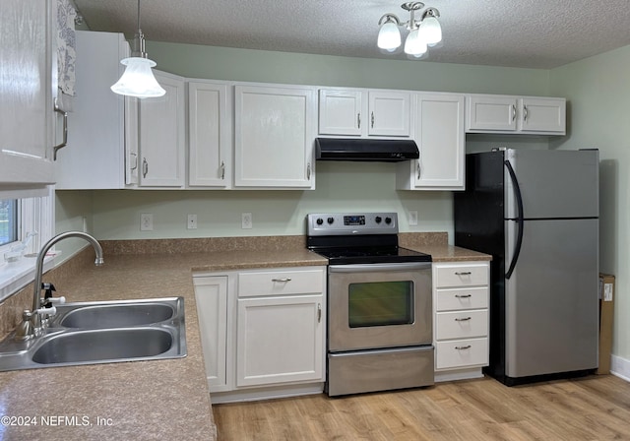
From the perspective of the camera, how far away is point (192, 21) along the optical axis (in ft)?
9.16

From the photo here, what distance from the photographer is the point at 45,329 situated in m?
1.48

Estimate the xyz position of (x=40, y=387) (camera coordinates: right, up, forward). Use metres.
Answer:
(-0.63, -0.38, 1.08)

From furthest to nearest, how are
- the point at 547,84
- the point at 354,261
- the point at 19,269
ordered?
the point at 547,84 → the point at 354,261 → the point at 19,269

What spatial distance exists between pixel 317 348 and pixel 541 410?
1.38m

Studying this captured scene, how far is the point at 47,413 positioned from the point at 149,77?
1.18 m

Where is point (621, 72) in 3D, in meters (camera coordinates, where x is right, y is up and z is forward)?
(2.14, 1.03, 3.29)

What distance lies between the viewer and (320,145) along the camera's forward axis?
311 cm

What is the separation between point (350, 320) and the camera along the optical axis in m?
2.97

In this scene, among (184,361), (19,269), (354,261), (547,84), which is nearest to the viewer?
(184,361)

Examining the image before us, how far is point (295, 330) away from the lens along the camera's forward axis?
292cm

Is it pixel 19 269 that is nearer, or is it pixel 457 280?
pixel 19 269

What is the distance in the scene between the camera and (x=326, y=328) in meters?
2.96

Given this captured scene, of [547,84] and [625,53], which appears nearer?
[625,53]

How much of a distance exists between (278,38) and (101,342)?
229 centimetres

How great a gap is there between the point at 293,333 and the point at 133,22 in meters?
2.11

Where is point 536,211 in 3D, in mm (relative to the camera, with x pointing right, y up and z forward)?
(1471, 62, 3127)

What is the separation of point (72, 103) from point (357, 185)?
6.89 ft

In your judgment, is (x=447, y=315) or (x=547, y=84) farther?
(x=547, y=84)

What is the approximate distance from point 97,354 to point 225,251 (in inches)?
72.2

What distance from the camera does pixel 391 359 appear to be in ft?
9.87

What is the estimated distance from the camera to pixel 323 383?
304cm

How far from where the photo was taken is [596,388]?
3.13m
